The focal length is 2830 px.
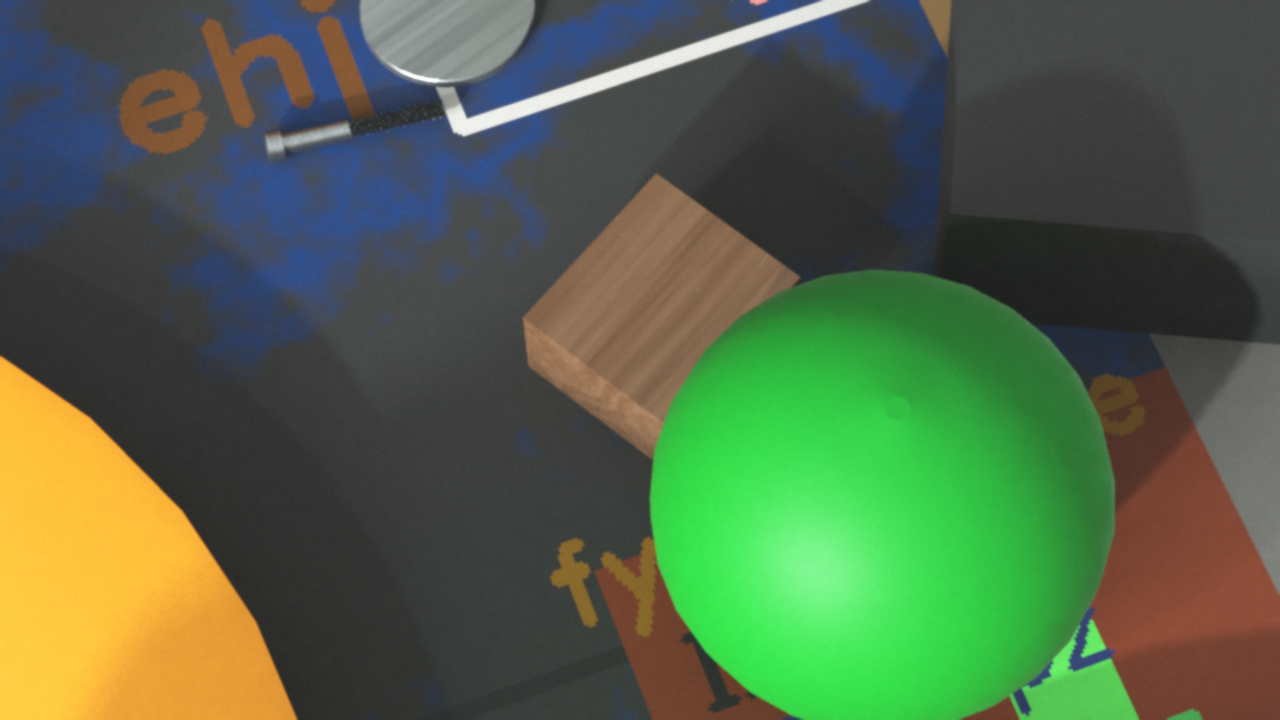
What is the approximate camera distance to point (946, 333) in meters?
0.329

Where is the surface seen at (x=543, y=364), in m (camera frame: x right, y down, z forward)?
(-0.013, 0.001, 0.382)

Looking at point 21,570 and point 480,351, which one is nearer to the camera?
point 21,570

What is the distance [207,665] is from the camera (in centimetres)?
35.3

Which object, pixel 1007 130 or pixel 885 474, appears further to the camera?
pixel 1007 130

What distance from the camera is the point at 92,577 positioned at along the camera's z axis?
14.18 inches

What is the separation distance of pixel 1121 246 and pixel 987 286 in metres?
0.022

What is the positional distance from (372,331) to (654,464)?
0.061 metres

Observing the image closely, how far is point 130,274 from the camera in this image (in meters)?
0.393

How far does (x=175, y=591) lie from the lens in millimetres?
357

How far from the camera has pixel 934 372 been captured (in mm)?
324

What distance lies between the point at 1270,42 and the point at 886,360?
0.272 feet

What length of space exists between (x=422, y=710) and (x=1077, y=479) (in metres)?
0.093

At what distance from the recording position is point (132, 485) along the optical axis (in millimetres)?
362

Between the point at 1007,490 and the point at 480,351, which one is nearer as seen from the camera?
the point at 1007,490

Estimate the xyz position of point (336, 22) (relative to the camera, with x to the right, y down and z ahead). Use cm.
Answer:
(-4.4, -4.9, 41.0)

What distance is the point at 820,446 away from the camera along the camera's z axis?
0.322 m
